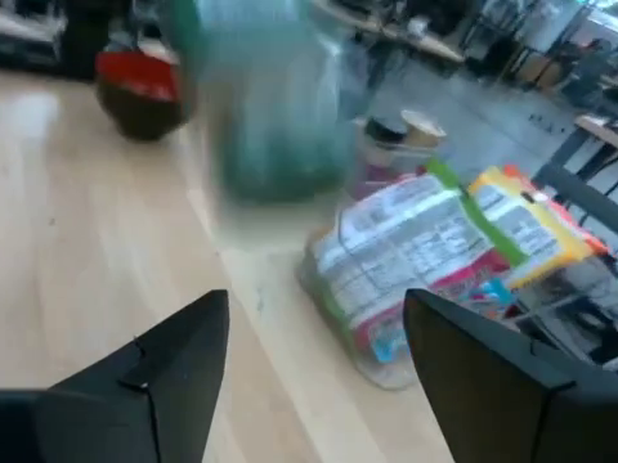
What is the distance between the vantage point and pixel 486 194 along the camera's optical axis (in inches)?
17.02

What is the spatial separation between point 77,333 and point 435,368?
24.2 cm

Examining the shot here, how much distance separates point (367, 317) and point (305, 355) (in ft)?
0.18

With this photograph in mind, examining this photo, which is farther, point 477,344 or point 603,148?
point 603,148

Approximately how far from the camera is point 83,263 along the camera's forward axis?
0.29 m

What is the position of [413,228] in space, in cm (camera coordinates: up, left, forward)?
(0.2, -8.3, 34.2)

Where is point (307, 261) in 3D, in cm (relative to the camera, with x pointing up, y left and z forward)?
(-2.7, 0.3, 37.9)

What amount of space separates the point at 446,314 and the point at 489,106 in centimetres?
590.9

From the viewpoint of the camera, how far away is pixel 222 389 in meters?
0.27

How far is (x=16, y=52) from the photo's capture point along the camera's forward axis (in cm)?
43.8

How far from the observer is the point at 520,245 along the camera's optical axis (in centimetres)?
39.2

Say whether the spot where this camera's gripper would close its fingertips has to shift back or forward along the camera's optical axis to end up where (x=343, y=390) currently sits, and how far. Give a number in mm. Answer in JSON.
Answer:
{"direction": "forward", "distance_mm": 201}

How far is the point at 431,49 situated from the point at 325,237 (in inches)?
107.83

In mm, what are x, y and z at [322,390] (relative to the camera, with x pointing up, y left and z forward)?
(-115, -9, 303)

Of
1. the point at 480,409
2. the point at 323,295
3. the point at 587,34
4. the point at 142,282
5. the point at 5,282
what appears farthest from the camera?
the point at 587,34

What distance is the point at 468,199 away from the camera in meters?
0.35

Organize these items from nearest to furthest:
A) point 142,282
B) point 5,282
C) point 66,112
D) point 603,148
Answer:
1. point 5,282
2. point 142,282
3. point 66,112
4. point 603,148

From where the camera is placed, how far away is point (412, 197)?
0.36 metres

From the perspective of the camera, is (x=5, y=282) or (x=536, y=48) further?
(x=536, y=48)

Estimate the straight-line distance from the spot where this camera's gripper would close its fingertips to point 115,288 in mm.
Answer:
231

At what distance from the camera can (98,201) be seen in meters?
0.35

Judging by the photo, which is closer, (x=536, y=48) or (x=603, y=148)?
(x=603, y=148)

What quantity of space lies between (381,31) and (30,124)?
93.87 inches

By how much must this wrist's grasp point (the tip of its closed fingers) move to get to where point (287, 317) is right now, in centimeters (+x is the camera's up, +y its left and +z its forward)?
(-5.1, 2.0, 23.2)

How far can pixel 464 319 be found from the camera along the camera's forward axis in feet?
0.28

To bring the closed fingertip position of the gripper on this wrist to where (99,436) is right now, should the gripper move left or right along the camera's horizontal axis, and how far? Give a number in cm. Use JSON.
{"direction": "left", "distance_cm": 2.4}

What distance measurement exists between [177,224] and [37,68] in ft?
0.92
